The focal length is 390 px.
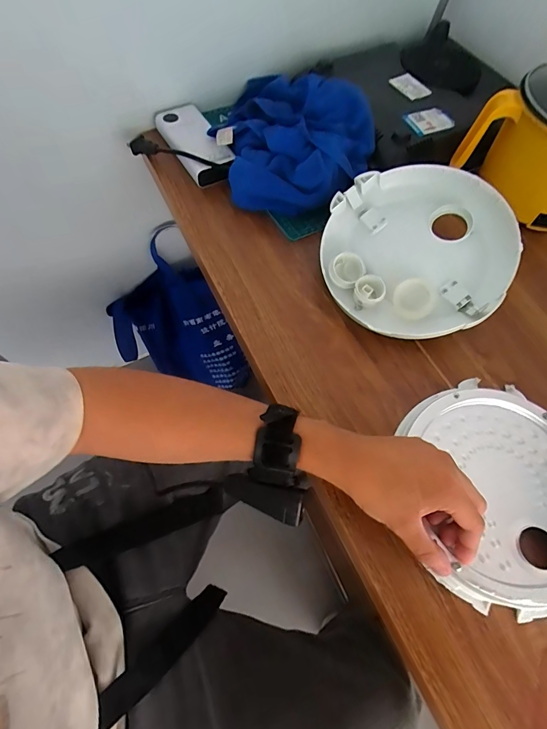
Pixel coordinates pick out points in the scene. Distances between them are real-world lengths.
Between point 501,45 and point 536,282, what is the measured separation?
2.462 feet

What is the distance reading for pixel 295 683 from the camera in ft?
1.476

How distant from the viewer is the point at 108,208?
69.4cm

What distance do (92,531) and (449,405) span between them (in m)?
0.417

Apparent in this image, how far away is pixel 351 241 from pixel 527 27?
83.6 centimetres

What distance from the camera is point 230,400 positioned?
1.060 feet

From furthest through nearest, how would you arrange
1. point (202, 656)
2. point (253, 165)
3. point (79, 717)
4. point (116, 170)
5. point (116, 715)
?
point (116, 170) → point (253, 165) → point (202, 656) → point (116, 715) → point (79, 717)

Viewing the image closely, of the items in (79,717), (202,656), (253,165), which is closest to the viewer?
(79,717)

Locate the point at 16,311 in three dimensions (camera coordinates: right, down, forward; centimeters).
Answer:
(-59.5, -12.3, 89.7)

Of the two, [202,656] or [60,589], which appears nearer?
[60,589]

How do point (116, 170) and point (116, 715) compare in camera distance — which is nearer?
point (116, 715)

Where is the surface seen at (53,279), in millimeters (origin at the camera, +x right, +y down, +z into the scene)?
(-487, -189, 858)

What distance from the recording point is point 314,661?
0.475 m

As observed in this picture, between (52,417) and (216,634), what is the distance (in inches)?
14.15

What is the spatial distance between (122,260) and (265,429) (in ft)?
2.185

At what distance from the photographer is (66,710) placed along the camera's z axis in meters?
0.303

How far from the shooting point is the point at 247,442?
31.2 centimetres

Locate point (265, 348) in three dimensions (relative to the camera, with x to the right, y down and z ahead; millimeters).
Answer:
(-8, -17, 421)

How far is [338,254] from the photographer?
1.487ft

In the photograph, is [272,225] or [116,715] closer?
[116,715]

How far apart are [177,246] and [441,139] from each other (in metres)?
0.549

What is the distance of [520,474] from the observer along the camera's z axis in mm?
362

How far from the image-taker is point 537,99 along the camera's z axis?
1.542 ft
